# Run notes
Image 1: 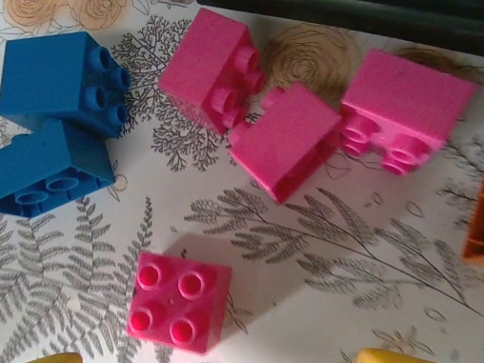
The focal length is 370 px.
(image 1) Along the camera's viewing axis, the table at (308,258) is 14.1 cm out.
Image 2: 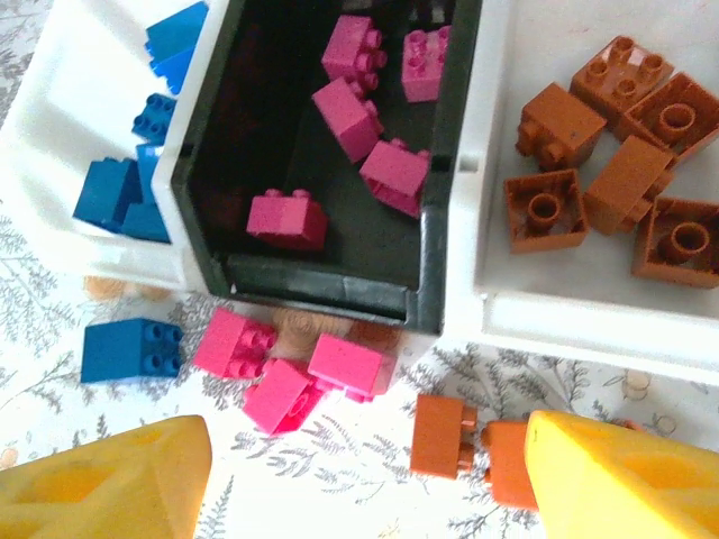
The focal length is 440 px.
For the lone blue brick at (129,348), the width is 3.2 cm.
